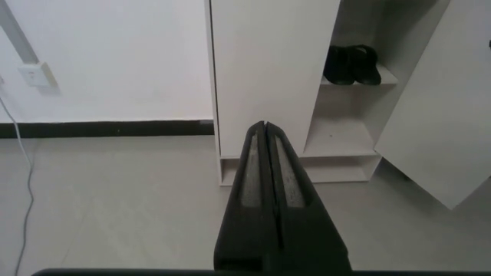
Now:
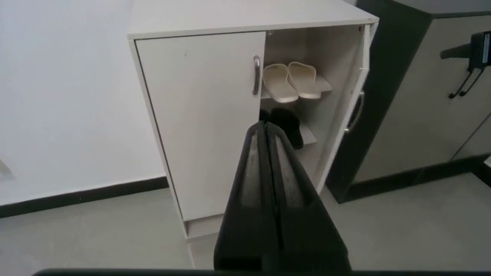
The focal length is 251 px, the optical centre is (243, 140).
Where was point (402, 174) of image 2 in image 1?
out of view
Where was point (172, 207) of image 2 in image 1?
[210, 153]
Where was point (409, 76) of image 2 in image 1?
out of view
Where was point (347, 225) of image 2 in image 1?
[419, 205]
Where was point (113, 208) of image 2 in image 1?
[148, 146]
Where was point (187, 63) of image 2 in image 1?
out of view
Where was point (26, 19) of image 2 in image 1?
out of view
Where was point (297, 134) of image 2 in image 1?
[373, 70]
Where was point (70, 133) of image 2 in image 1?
[117, 45]
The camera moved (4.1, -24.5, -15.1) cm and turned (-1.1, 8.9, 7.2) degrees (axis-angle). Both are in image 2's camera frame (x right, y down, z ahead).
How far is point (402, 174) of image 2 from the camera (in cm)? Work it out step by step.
In image 1: out of view, so can't triangulate
Estimated depth ~ 123.8 cm
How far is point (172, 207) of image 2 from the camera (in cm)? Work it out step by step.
In image 1: (210, 153)
Lens distortion: small
Without the rotation = (210, 153) rotated by (1.1, -8.9, -7.2) degrees = (171, 155)
Shift in y = 155 - 207 = -52 px
Pixels from centre = 155 - 140 = 15 px
Depth = (focal length * move down - pixels from centre * move ahead) / shift = (251 * (-24.5) - 15 * (-15.1)) / (-52) = (-6149.5 - (-226.5)) / (-52) = -5923 / (-52) = 113.9 cm
